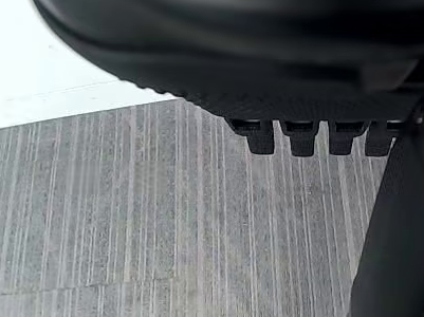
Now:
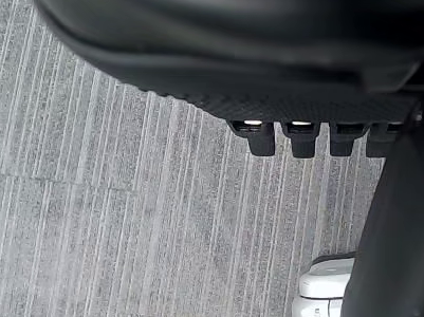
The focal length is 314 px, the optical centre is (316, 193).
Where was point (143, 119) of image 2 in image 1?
[174, 211]
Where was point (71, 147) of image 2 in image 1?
[117, 250]
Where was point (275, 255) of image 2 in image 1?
[317, 310]
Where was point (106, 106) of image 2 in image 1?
[142, 207]
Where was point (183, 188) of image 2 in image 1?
[218, 264]
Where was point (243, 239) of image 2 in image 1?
[283, 300]
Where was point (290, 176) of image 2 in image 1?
[314, 229]
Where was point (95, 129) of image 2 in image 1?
[135, 229]
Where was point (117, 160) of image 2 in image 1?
[157, 252]
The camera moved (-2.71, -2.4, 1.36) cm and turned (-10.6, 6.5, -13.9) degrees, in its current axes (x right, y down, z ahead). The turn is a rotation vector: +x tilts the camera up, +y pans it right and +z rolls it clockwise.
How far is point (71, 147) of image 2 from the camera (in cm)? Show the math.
In image 1: (117, 250)
Lens distortion: small
Corrected for the turn = (117, 250) rotated by (10.6, -6.5, 13.9) degrees = (62, 136)
Parallax in y = 136 - 147 = -11 px
Pixels from centre = 136 - 193 = -57 px
Depth = (focal length · move down - pixels from centre · move ahead) / parallax = (314 · (-2.4) - (-57) · 1.36) / (-11) = (-753.6 - (-77.52)) / (-11) = -676.08 / (-11) = 61.5 cm
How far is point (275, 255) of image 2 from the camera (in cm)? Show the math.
In image 1: (317, 310)
Lens distortion: small
Corrected for the turn = (317, 310) rotated by (10.6, -6.5, 13.9) degrees = (262, 242)
Parallax in x = 262 - 275 = -13 px
Pixels from centre = 262 - 316 = -54 px
Depth = (focal length · move right - pixels from centre · move ahead) / parallax = (314 · (-2.71) - (-54) · 1.36) / (-13) = (-850.94 - (-73.44)) / (-13) = -777.5 / (-13) = 59.8 cm
